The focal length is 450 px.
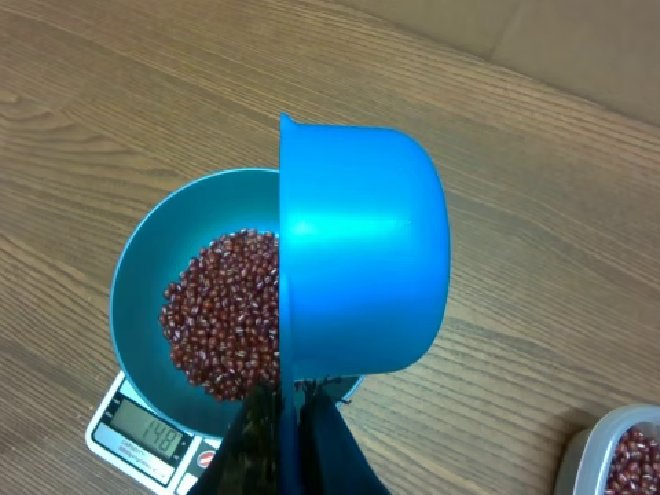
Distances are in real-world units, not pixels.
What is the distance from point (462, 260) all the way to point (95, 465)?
1.091 ft

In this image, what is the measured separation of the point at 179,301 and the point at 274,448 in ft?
0.857

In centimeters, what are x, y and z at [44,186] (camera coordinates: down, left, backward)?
(-5.6, 26.0, -38.8)

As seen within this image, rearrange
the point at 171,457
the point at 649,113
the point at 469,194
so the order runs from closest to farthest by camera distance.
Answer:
the point at 171,457 → the point at 469,194 → the point at 649,113

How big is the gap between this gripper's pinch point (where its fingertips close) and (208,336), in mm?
218

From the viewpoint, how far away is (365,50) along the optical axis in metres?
0.458

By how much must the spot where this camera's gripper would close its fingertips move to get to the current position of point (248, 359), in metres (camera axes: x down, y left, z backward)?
(0.041, 0.049, -0.201)

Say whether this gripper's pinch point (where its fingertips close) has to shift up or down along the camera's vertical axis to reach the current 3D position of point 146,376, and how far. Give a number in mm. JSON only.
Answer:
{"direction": "down", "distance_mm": 42}

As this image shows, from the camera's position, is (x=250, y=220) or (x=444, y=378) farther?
(x=444, y=378)

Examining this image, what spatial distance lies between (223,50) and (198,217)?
9.00 inches

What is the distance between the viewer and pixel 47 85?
423 millimetres

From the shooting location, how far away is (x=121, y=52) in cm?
44.1

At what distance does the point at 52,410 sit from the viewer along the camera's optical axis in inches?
12.96

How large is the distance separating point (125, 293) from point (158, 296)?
0.106 feet

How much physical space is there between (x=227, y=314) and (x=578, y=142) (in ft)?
1.192

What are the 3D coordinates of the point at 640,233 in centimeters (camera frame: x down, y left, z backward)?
(-1.3, -27.3, -40.9)

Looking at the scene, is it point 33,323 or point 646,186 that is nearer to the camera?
point 33,323

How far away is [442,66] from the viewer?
1.498 ft

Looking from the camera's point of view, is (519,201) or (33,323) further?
(519,201)

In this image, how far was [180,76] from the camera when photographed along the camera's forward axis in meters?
0.435

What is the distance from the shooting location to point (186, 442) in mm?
313

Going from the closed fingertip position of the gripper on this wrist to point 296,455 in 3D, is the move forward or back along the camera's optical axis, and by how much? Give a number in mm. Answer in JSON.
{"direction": "back", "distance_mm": 24}

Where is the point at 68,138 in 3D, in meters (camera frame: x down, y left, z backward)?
(-0.104, 0.249, -0.405)

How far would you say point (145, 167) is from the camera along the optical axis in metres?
0.400

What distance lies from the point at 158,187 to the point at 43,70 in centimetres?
18.7

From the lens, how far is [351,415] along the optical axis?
0.344 metres

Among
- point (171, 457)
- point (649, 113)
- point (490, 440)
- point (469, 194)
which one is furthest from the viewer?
point (649, 113)
